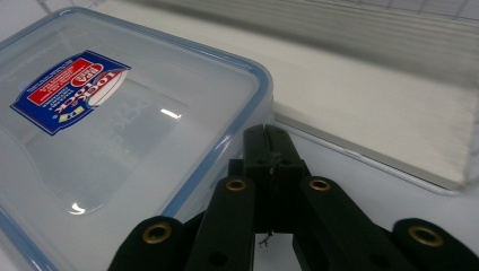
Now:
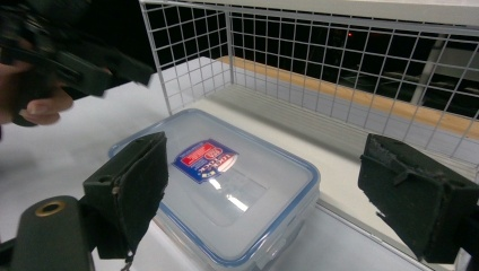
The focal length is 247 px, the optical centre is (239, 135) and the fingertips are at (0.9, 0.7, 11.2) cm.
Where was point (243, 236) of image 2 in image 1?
[120, 225]
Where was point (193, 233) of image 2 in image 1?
[28, 236]
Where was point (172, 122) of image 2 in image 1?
[31, 35]
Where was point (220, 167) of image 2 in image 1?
[95, 97]
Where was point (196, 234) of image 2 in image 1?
[32, 238]
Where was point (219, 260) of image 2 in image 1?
out of view
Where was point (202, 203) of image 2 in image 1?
[54, 173]
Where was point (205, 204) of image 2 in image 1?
[58, 175]
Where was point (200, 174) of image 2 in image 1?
[57, 117]
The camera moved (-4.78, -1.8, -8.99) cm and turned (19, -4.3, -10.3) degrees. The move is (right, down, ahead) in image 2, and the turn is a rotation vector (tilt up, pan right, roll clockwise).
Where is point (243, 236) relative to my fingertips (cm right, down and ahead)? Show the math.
Match in image 1: (120, 225)
Lens distortion: small
Corrected for the turn = (120, 225) rotated by (-19, 4.3, 10.3) degrees = (99, 301)
Disparity in x = 99 − 243 = -144 px
Pixels from centre = 99 − 239 = -140 px
Depth = (focal length × move right − pixels from centre × move ahead) ÷ disparity = (247 × (-4.78) − (-140) × (-8.99)) ÷ (-144) = (-1180.66 − 1258.6) ÷ (-144) = -2439.26 ÷ (-144) = 16.9 cm
Right of the camera = (x − centre x) × depth ÷ focal length = (243 − 239) × 16.9 ÷ 247 = 0.3 cm
Down from the camera = (y − centre y) × depth ÷ focal length = (236 − 135) × 16.9 ÷ 247 = 6.9 cm
Offset = (right, down, depth) − fingertips = (0.3, 6.9, 16.9) − (0.9, 0.7, 11.2) = (-0.6, 6.2, 5.7) cm
If I closed now, would that point be between the fingertips? no
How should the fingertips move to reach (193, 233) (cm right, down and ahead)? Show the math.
Match in image 1: (28, 236)
Lens distortion: small
Corrected for the turn = (28, 236) rotated by (-19, 4.3, 10.3) degrees = (0, 292)
Disparity in x = 0 − 193 = -193 px
Pixels from centre = 0 − 239 = -239 px
Depth = (focal length × move right − pixels from centre × move ahead) ÷ disparity = (247 × (-4.78) − (-239) × (-8.99)) ÷ (-193) = (-1180.66 − 2148.61) ÷ (-193) = -3329.27 ÷ (-193) = 17.3 cm
Right of the camera = (x − centre x) × depth ÷ focal length = (193 − 239) × 17.3 ÷ 247 = -3.2 cm
Down from the camera = (y − centre y) × depth ÷ focal length = (233 − 135) × 17.3 ÷ 247 = 6.9 cm
Offset = (right, down, depth) − fingertips = (-3.2, 6.9, 17.3) − (0.9, 0.7, 11.2) = (-4.1, 6.2, 6.1) cm
If I closed now, would that point be between the fingertips? no
